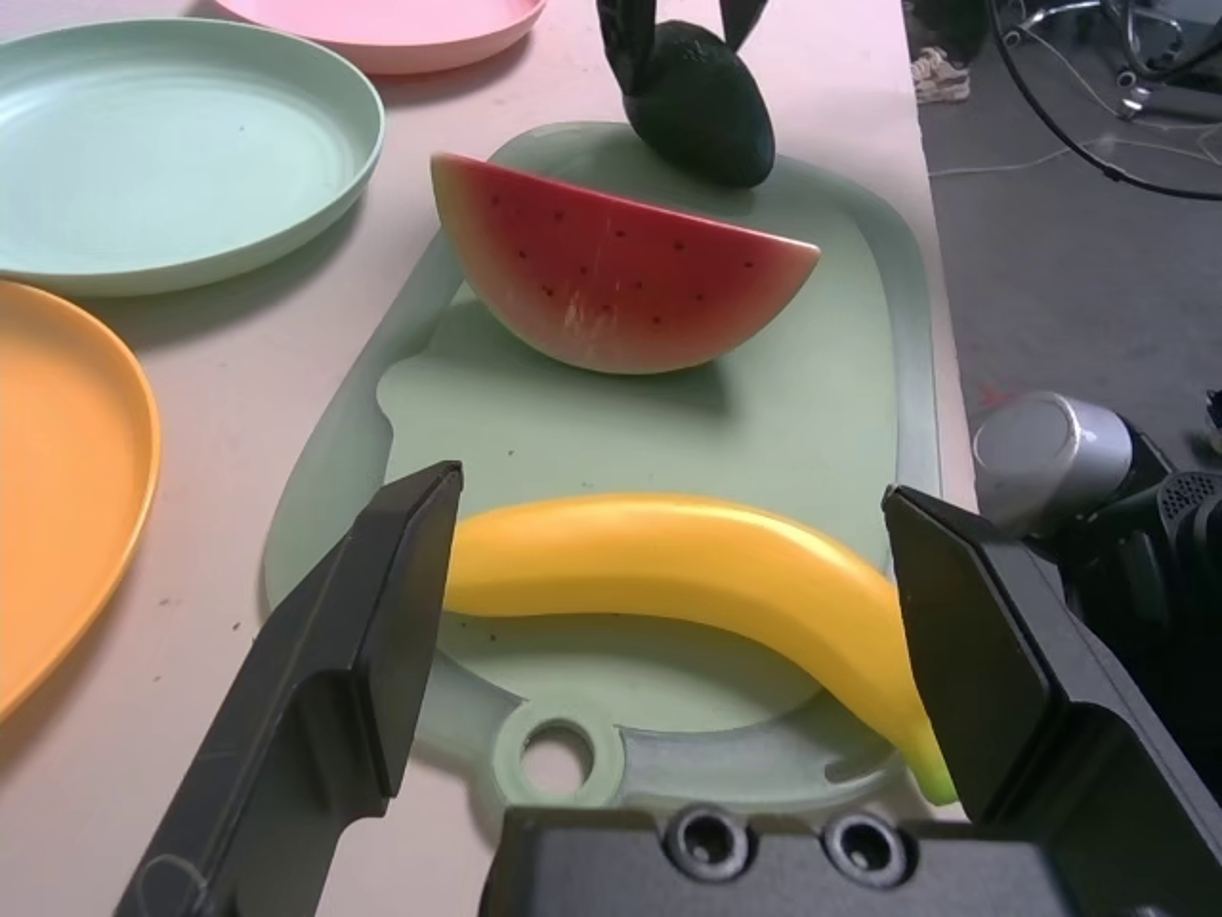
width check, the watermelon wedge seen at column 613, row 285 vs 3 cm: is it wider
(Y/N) Y
